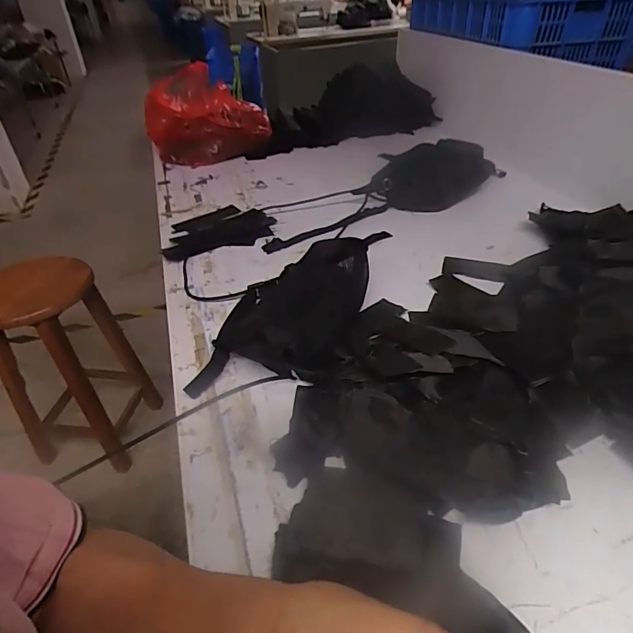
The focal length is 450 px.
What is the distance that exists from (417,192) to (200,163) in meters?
0.67

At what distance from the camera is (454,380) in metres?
0.51

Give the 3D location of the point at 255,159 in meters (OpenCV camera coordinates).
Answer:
(-0.178, -0.457, 1.298)

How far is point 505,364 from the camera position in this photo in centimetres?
54.6

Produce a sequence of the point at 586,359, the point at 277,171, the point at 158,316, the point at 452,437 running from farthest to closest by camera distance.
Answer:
the point at 158,316 → the point at 277,171 → the point at 586,359 → the point at 452,437

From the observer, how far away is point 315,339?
60.1 cm

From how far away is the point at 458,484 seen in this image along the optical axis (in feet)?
1.45

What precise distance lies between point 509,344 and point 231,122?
1017mm

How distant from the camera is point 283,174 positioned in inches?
47.16

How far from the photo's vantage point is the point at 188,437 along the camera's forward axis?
52.3 cm

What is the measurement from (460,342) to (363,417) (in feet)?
0.60

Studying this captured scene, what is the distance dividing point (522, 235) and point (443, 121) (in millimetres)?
736

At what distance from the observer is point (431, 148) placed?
1062 millimetres

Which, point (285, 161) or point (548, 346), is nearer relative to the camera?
point (548, 346)

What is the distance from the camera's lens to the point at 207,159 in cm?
128.7

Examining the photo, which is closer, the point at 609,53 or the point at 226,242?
the point at 226,242

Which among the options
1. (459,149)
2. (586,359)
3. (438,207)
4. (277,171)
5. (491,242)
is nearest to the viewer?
(586,359)

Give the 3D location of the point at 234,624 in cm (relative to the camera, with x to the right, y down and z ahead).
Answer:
(-3.5, 13.3, 19.2)

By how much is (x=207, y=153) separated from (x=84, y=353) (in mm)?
751

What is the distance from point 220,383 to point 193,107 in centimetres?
97.2

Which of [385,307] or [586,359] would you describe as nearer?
[586,359]

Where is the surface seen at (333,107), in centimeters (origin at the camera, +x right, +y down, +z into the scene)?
(5.7, -69.5, 148.2)

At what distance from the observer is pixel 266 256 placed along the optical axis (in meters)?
0.85
